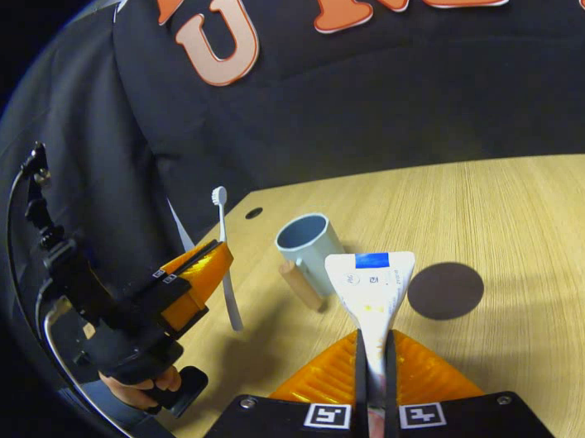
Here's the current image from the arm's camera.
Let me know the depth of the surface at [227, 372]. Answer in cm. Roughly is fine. Estimated at 32cm.
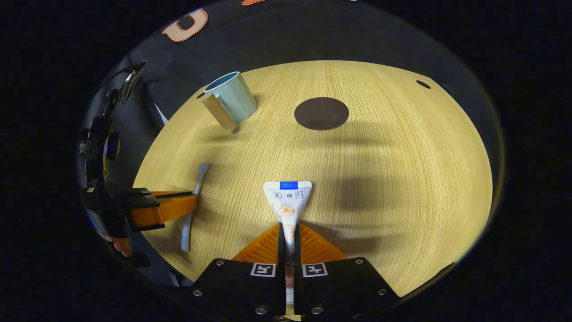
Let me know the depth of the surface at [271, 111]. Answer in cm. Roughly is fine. Estimated at 27cm.
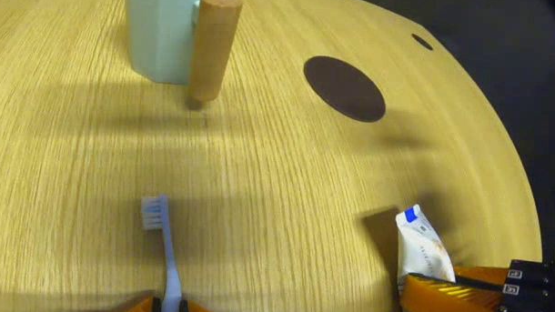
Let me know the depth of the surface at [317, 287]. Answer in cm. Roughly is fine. Estimated at 17cm.
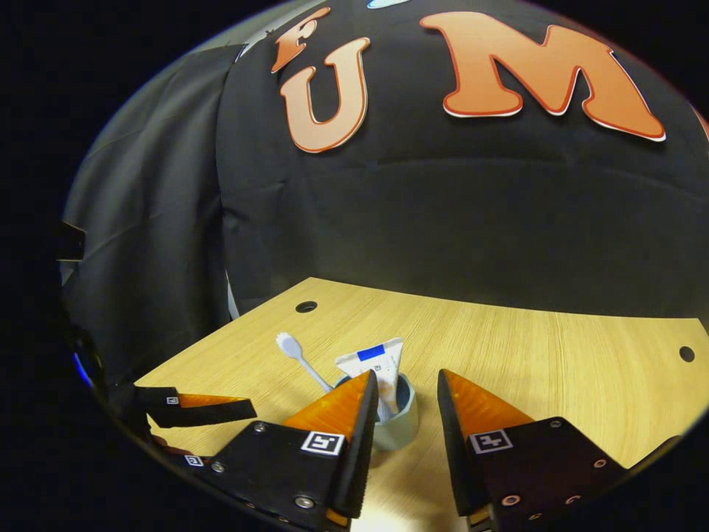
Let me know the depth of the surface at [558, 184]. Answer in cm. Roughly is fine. Estimated at 23cm.
